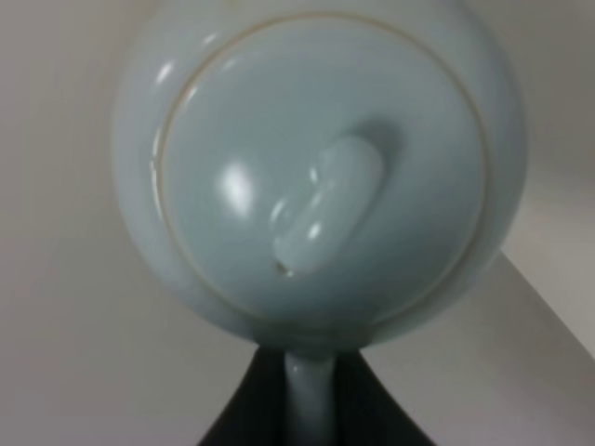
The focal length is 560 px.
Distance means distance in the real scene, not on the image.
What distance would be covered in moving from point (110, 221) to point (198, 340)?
0.08m

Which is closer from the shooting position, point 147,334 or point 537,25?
point 537,25

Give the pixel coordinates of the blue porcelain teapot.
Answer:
(317, 168)

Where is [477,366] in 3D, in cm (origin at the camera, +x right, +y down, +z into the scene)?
(9.1, 7.3, 28.6)

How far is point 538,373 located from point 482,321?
0.121 feet

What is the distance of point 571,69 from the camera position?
184 mm

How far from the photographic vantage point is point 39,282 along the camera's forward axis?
296mm

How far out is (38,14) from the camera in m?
0.29

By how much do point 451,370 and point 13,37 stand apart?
0.28 m

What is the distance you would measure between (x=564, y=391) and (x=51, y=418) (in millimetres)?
261

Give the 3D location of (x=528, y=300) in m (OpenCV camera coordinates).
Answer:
(0.112, 0.039, 0.275)

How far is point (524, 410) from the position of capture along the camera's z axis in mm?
283

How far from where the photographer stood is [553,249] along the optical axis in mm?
246

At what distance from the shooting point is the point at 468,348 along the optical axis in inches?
11.22

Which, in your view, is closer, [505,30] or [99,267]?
[505,30]

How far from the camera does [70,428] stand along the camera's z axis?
0.992ft

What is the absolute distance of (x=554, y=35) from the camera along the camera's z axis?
0.597ft
